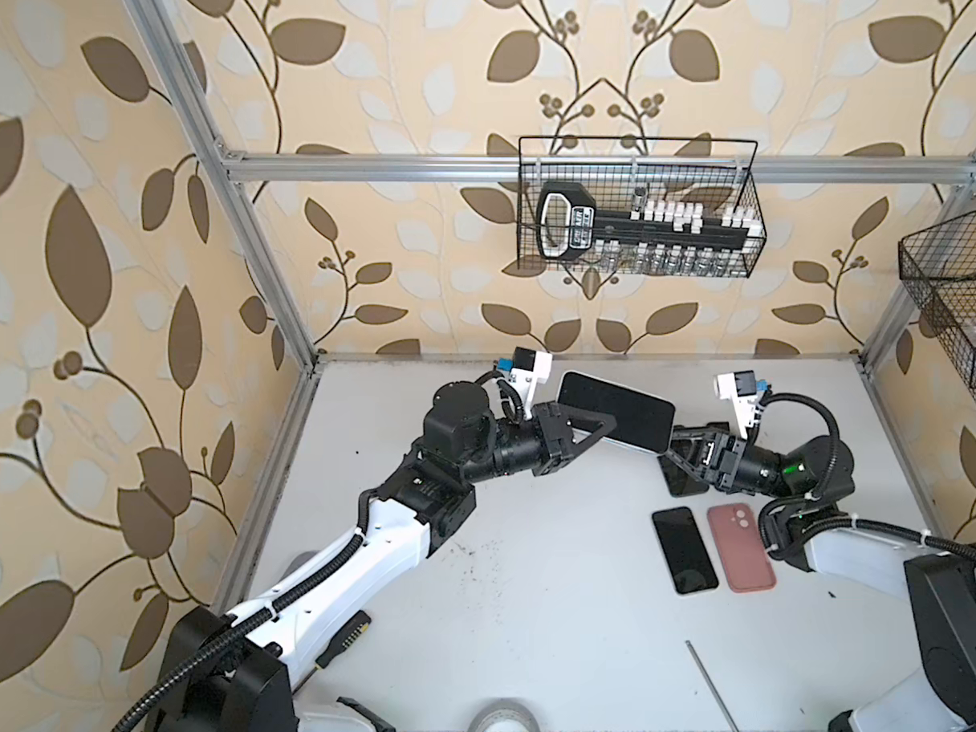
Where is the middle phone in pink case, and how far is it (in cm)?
(689, 567), 93.3 cm
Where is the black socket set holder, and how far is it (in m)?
(568, 226), 0.851 m
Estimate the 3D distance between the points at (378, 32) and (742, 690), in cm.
103.6
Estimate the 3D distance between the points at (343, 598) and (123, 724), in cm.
15.5
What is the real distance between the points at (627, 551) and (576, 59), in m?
0.73
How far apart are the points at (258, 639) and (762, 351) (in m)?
1.09
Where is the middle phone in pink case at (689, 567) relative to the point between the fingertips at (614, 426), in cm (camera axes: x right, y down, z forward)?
14.3, 22.5, 22.6
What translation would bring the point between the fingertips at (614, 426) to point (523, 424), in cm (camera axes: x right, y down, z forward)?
-10.7, -0.2, -4.0
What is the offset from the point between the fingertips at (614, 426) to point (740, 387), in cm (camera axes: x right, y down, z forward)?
15.7, -4.8, 2.1
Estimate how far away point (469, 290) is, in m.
1.13
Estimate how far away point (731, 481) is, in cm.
69.3
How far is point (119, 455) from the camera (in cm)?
74.4
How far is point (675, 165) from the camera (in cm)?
91.1
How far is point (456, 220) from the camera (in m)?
1.02
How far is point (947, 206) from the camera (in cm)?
98.6
